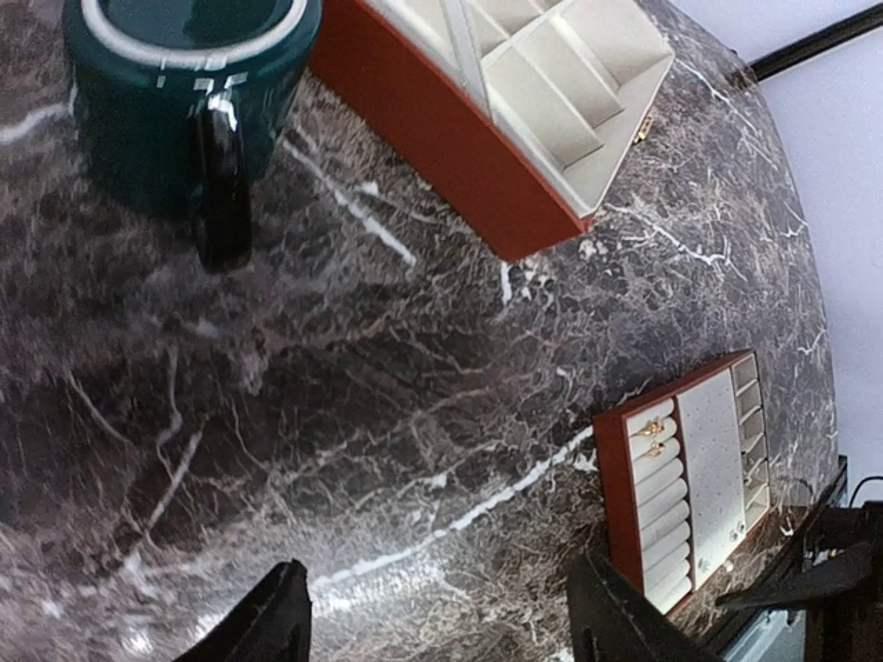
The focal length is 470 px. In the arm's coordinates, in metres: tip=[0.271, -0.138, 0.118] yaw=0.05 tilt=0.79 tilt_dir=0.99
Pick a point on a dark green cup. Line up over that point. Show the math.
Dark green cup: pixel (185, 82)
Spot straight below the gripper: (311, 510)
Offset right in the picture ≈ -0.063 m
Offset up in the picture ≈ 0.119 m
Picture right, in the arm's axes = (cos(yaw), sin(yaw)) = (cos(0.05), sin(0.05)) = (0.999, 0.050)
Picture up, in the arm's axes = (-sin(yaw), cos(yaw)) = (-0.050, 0.999)
Move = offset right * picture right + offset up * picture up = -0.063 * (0.999, 0.050) + 0.119 * (-0.050, 0.999) = (-0.069, 0.116) m
New position = tip + move = (0.271, -0.138) + (-0.069, 0.116) = (0.202, -0.022) m
Length of the move = sqrt((-0.069)^2 + 0.116^2) = 0.135 m
Lined up to begin with (within 0.02 m)? 0.135 >= 0.02, so no
